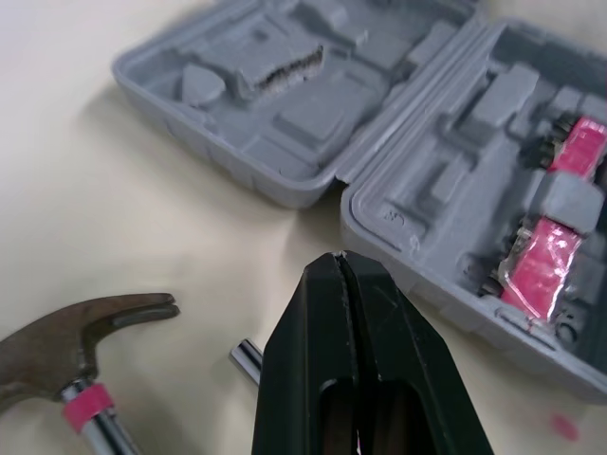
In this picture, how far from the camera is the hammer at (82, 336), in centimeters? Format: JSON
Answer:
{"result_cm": 11.8}
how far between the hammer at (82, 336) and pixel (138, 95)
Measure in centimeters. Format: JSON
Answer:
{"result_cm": 10.7}
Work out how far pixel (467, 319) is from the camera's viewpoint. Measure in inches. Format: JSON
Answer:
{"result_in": 5.3}
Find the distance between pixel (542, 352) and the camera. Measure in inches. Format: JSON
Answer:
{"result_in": 4.8}
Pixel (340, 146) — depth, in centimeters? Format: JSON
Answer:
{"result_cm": 18.0}
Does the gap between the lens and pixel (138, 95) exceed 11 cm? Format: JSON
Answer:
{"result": true}
